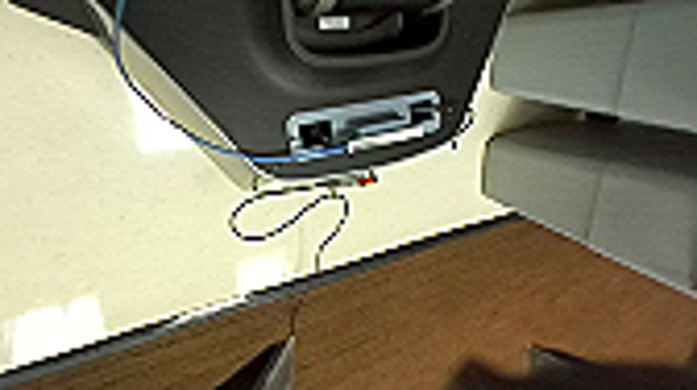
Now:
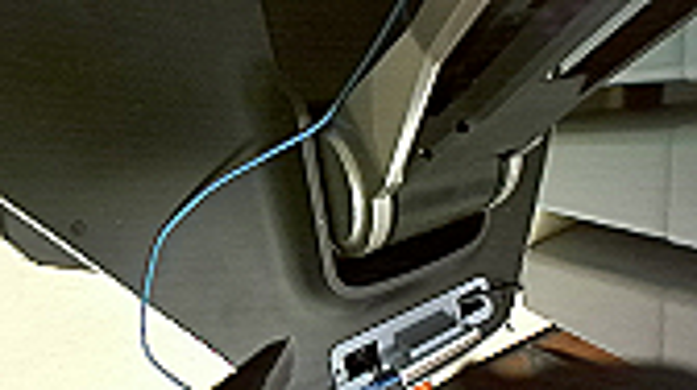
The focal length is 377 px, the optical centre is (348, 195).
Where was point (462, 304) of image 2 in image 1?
[412, 112]
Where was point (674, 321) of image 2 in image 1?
[607, 191]
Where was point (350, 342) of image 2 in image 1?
[306, 114]
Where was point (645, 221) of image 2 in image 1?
[599, 98]
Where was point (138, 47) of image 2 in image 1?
out of view
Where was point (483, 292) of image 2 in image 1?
[433, 106]
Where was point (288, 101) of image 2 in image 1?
out of view
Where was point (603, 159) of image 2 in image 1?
[574, 37]
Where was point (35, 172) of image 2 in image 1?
out of view
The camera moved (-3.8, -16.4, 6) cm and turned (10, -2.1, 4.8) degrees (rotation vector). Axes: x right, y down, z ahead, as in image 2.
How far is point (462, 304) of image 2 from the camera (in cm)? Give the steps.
In image 1: (412, 112)
Lens distortion: small
With the camera's turn undone = (412, 112) rotated by (-10, 2.1, -4.8) degrees = (420, 173)
Parallax in y = 173 − 304 = -131 px
Pixels from centre = 173 − 195 = -22 px
Depth = (focal length × move down − pixels from centre × move ahead) / parallax = (377 × (-16.4) − (-22) × 6) / (-131) = (-6182.8 − (-132)) / (-131) = -6050.8 / (-131) = 46.2 cm
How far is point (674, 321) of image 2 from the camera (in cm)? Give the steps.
In image 1: (607, 191)
Lens distortion: small
With the camera's turn undone = (607, 191) rotated by (-10, 2.1, -4.8) degrees = (632, 235)
Parallax in y = 235 − 321 = -86 px
Pixels from centre = 235 − 195 = 40 px
Depth = (focal length × move down − pixels from centre × move ahead) / parallax = (377 × (-16.4) − 40 × 6) / (-86) = (-6182.8 − 240) / (-86) = -6422.8 / (-86) = 74.7 cm
